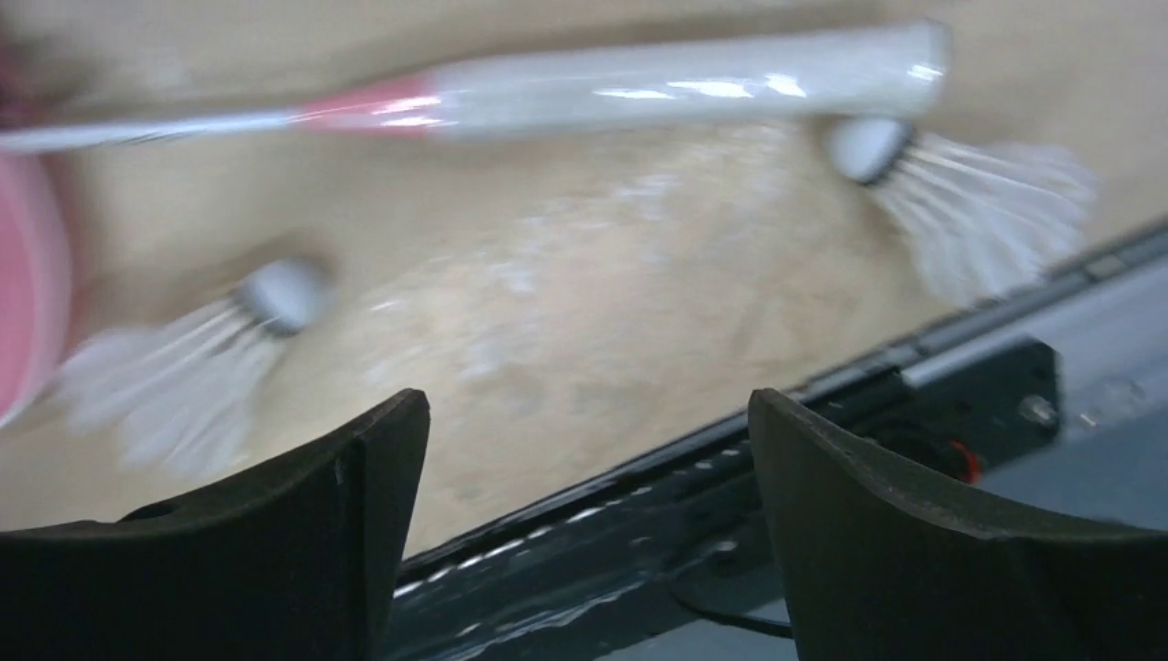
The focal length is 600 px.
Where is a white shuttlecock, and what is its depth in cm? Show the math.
Position in the image: (986, 205)
Opposite edges: (939, 297), (965, 145)
Span in the image = √((965 - 939)² + (297 - 145)²) = 154 px
Real span ≈ 5.7 cm
Depth = focal length × real span / span in the image = 600 × 5.7 / 154 = 22.2 cm
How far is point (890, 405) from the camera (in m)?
0.300
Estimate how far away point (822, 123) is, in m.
0.232
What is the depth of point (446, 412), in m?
0.278
